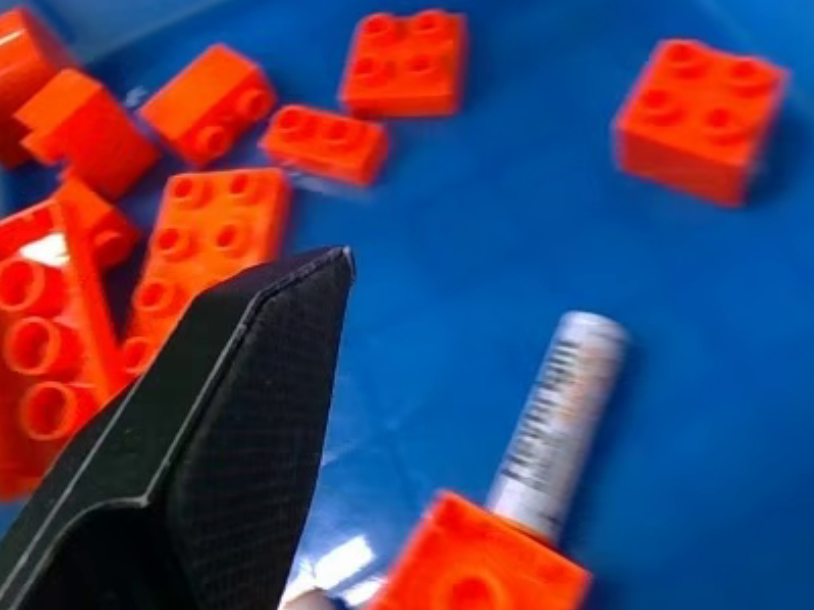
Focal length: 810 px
Input: Which side border of the image, left or right, has less space between it and the battery near (533, 488)?
Output: right
Input: Seen from the camera, does reaching the orange brick near (692, 123) from its left put the hand between the battery near (533, 488) and the orange brick near (692, 123)?
Output: yes
